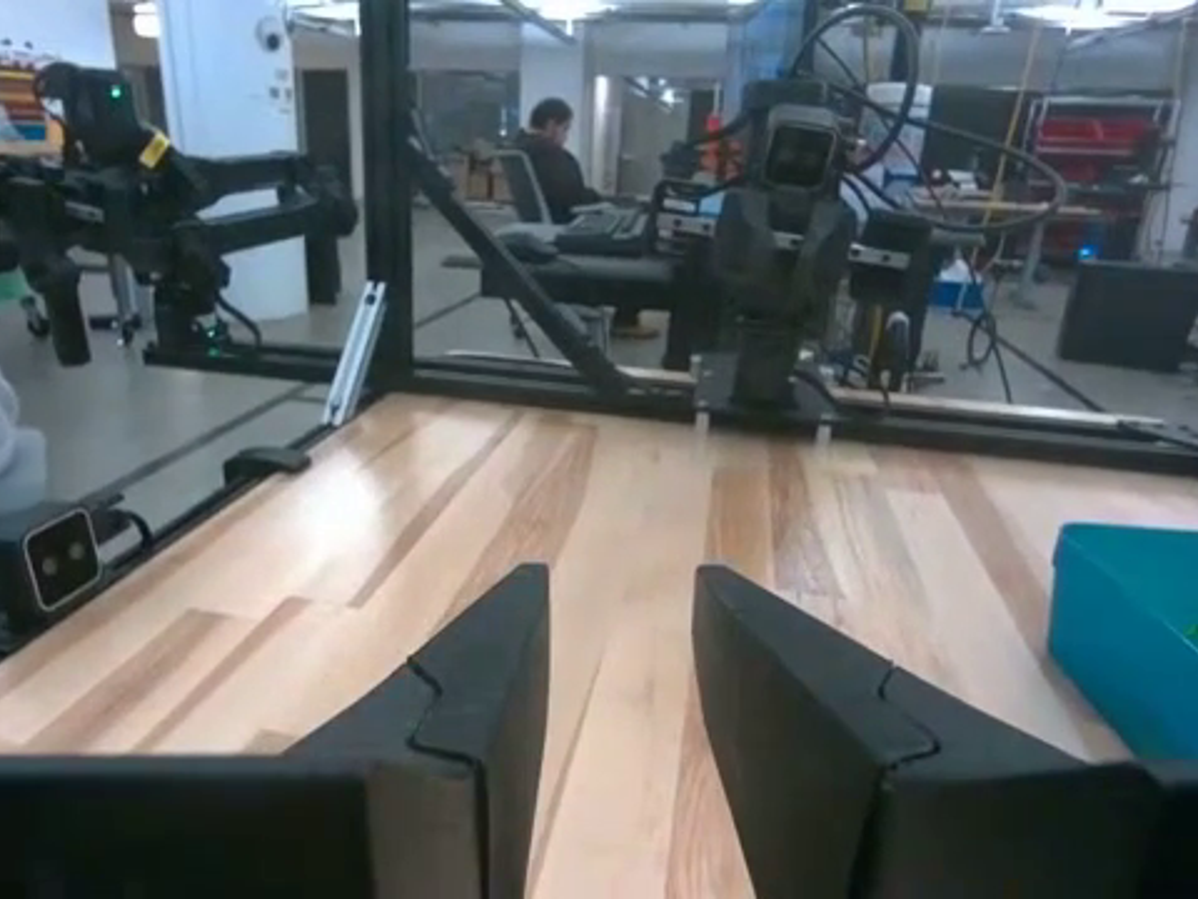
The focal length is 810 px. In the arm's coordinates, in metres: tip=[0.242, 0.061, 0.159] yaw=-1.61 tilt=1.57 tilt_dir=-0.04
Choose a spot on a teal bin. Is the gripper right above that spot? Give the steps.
Teal bin: at (1151, 677)
Spot straight below the gripper: below the image
Gap right in the image ≈ 0.257 m
Gap up in the image ≈ 0.188 m
Image right, in the arm's axes = (cos(yaw), sin(yaw)) = (cos(-1.61), sin(-1.61)) = (-0.039, -0.999)
Image up, in the arm's axes = (-sin(yaw), cos(yaw)) = (0.999, -0.039)
Move = gap right * image right + gap up * image up = 0.257 * (-0.039, -0.999) + 0.188 * (0.999, -0.039) = (0.178, -0.264) m
Goal = tip + move = (0.242, 0.061) + (0.178, -0.264) = (0.420, -0.203) m
Distance to move = sqrt(0.178^2 + (-0.264)^2) = 0.318 m
Lined up (within 0.02 m)? 0.318 >= 0.02, so no
